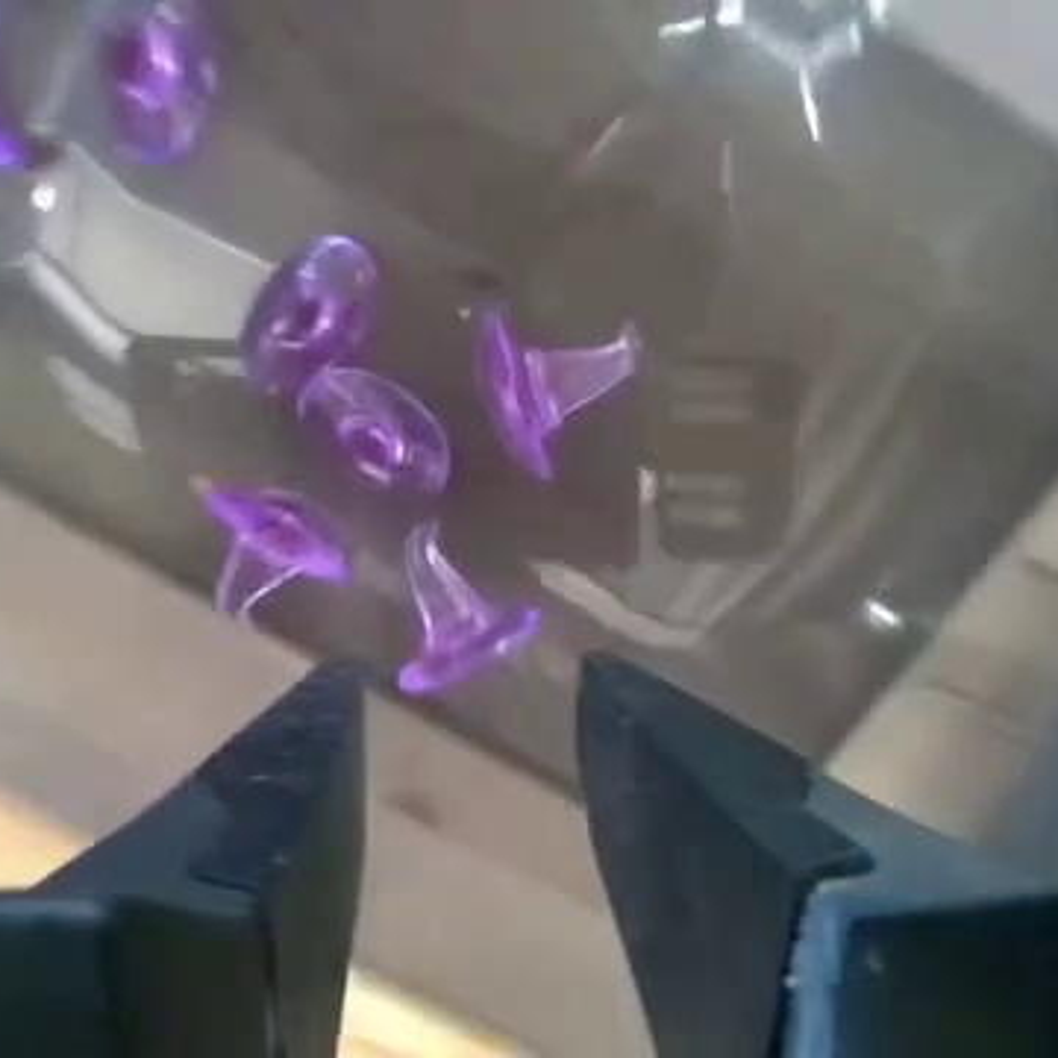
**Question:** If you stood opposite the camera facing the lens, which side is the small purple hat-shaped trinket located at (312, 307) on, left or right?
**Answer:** right

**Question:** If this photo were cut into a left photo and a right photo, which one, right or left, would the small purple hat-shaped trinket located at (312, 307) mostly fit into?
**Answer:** left

